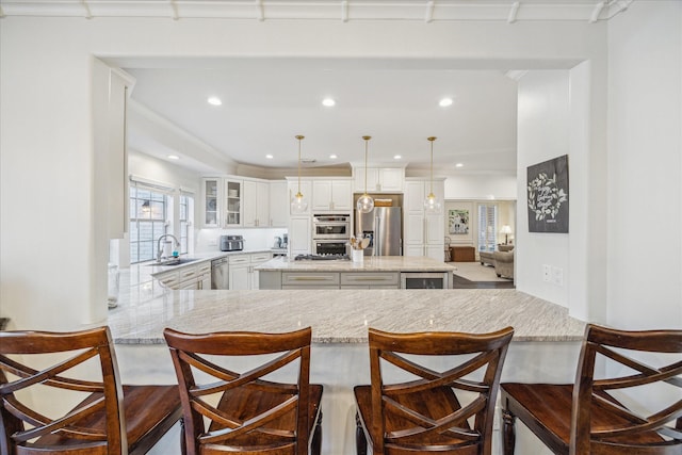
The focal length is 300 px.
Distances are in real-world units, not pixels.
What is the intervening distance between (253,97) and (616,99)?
2.69m

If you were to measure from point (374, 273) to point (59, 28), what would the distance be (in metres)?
3.25

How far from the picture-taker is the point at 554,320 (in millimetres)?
1544

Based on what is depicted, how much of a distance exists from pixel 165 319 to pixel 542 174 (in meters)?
2.29

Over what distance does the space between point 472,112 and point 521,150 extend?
141cm

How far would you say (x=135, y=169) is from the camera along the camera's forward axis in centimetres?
387

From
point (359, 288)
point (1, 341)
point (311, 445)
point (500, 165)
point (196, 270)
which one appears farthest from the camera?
point (500, 165)

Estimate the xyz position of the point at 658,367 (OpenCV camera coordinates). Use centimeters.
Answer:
(136, 60, 131)

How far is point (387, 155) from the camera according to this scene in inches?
206

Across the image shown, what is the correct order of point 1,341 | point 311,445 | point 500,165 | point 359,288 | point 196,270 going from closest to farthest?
1. point 1,341
2. point 311,445
3. point 359,288
4. point 196,270
5. point 500,165

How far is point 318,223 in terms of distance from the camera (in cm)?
581

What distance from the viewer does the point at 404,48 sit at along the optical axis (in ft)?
4.98

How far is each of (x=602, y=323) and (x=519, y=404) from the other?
735 millimetres

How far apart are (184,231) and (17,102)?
4.08 meters

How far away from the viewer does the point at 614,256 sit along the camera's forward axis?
1481 mm

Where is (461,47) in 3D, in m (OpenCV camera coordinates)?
(0.60, -0.90, 1.52)

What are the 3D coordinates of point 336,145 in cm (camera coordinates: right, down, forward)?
(-7, -126, 466)

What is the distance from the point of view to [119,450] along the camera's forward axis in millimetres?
907

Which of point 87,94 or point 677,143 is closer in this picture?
point 677,143

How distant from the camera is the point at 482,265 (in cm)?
934

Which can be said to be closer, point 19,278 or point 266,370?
point 266,370

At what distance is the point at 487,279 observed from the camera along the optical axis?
7125mm

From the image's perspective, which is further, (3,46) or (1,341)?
(3,46)
